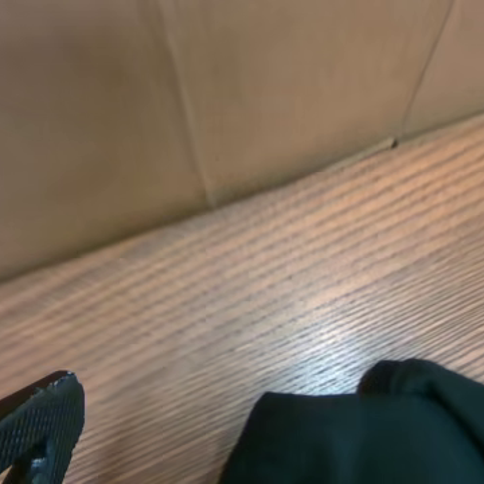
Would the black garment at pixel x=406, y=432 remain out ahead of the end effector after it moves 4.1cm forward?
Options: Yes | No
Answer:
Yes
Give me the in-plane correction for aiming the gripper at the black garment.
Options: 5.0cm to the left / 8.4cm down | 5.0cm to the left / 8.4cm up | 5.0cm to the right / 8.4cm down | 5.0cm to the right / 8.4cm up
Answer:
5.0cm to the right / 8.4cm down
